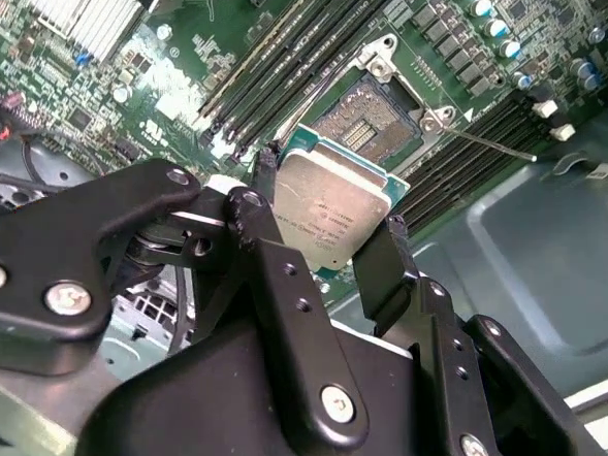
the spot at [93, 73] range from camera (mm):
235
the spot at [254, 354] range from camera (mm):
72
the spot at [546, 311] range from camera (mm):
196
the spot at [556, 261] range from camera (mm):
210
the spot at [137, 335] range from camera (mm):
236
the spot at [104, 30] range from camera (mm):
215
